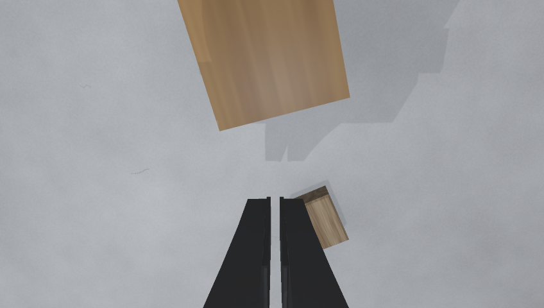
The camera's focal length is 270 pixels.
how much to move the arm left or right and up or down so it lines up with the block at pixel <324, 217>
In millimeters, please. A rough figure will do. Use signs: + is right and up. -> +23, -19
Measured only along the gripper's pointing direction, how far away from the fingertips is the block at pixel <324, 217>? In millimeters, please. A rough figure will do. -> 31
